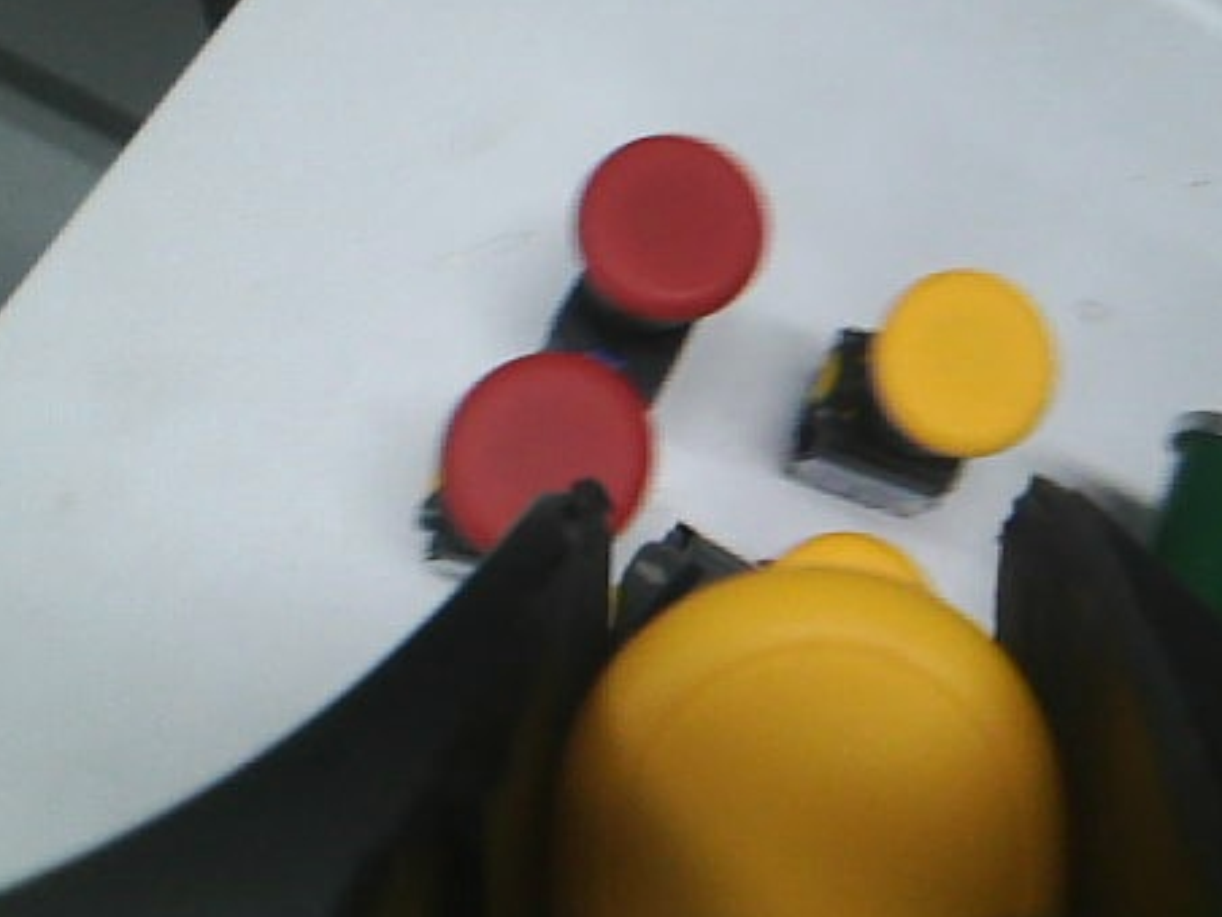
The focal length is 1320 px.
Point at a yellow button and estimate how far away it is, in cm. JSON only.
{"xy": [966, 366], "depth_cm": 25.9}
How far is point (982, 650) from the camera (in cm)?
10.5
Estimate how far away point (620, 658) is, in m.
0.106
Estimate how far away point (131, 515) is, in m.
0.283
